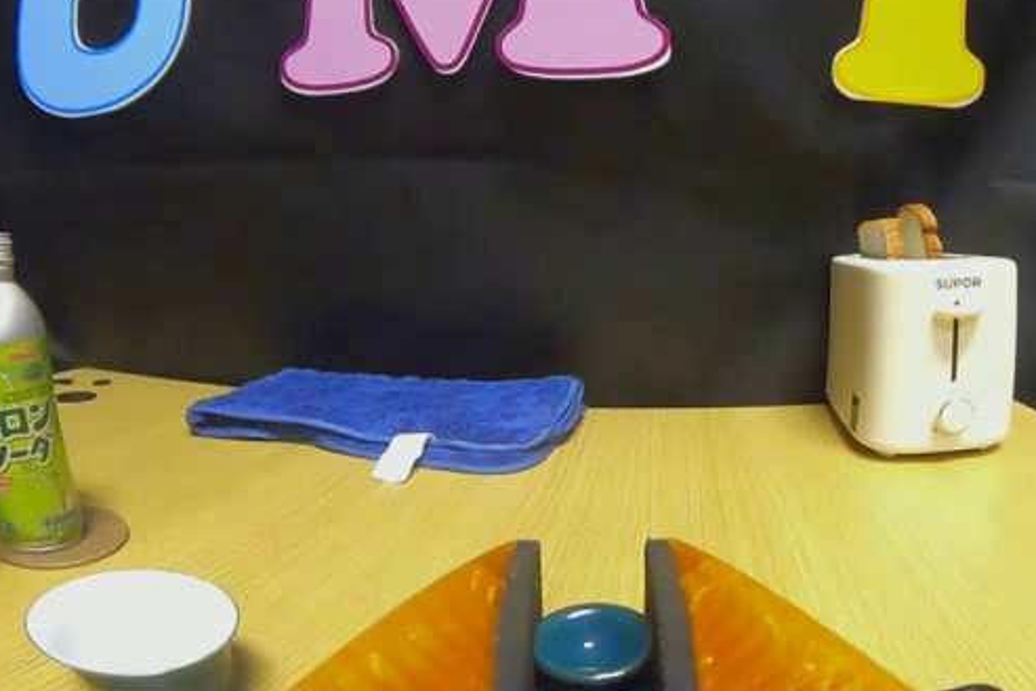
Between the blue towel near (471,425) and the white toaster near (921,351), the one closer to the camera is the white toaster.
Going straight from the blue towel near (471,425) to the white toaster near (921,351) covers 37.0 cm.
